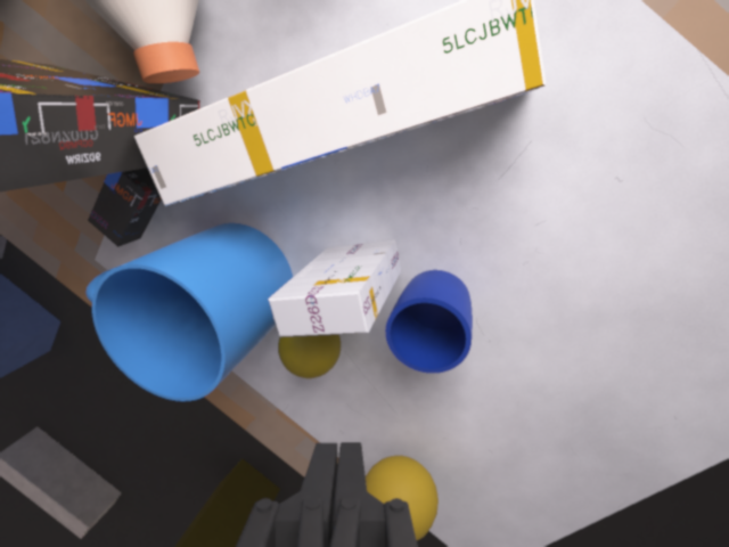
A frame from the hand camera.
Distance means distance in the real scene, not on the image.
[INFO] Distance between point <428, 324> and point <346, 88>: 15.2 cm
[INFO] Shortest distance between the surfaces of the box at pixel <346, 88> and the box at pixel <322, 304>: 5.6 cm
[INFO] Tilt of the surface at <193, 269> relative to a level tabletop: 90 degrees
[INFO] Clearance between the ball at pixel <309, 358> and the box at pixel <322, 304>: 2.4 cm
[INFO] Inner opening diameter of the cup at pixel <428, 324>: 4.1 cm
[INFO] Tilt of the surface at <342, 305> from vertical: 90 degrees
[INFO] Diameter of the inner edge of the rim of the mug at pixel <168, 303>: 8.0 cm
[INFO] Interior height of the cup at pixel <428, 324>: 4.2 cm
